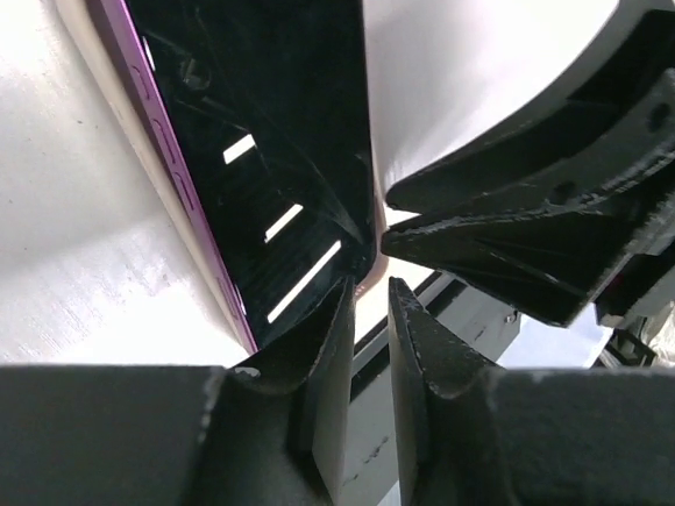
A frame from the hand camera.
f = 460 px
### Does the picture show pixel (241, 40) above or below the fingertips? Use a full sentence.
In the picture, pixel (241, 40) is above the fingertips.

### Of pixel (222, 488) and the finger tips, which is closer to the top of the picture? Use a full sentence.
The finger tips are closer to the top edge than pixel (222, 488).

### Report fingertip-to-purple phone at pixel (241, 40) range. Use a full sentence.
Measured from the fingertips, the purple phone is 8.1 cm away.

